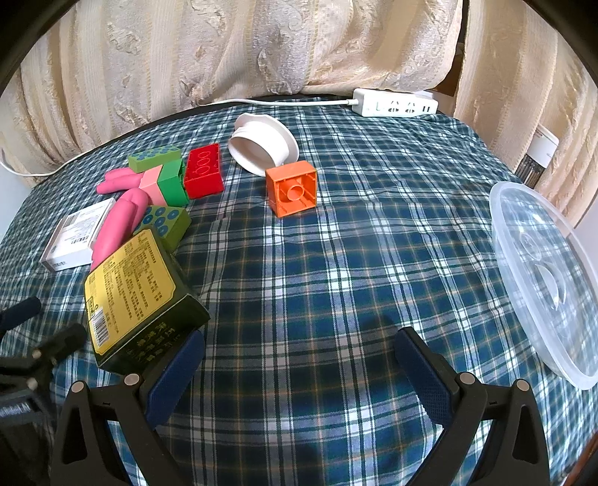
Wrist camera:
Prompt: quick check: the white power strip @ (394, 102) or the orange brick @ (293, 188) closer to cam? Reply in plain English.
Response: In the comparison between the white power strip @ (394, 102) and the orange brick @ (293, 188), the closer to the camera is the orange brick.

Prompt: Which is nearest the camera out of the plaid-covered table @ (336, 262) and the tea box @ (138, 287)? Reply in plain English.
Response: Between the plaid-covered table @ (336, 262) and the tea box @ (138, 287), the lens is nearest to the tea box.

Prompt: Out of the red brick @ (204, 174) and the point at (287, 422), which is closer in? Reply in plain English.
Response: Of the red brick @ (204, 174) and the point at (287, 422), the camera is closer to the point at (287, 422).

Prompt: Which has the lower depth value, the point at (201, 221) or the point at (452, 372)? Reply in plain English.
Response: Comparing the point at (201, 221) and the point at (452, 372), the smaller distance from the camera belongs to the point at (452, 372).

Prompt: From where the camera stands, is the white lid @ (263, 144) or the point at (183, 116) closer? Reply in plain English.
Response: Depth-wise, of the white lid @ (263, 144) and the point at (183, 116), the nearer is the white lid @ (263, 144).

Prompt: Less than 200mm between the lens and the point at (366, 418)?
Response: Yep

